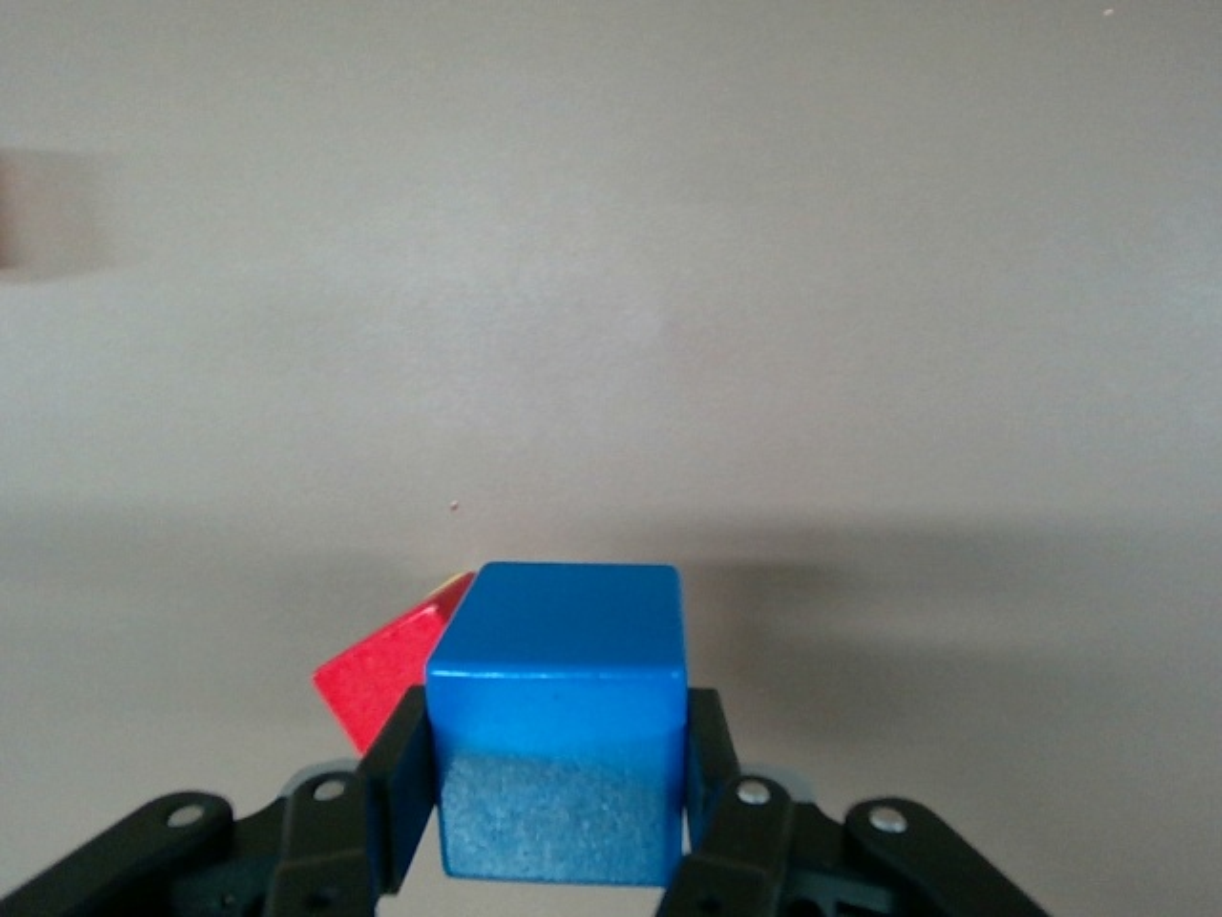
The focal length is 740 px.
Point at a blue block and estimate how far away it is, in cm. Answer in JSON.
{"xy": [558, 667], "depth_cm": 13.7}
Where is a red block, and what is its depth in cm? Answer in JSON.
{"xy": [367, 679], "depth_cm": 23.9}
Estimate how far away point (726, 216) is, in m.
0.310
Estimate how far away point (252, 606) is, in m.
0.342
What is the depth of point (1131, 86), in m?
0.292
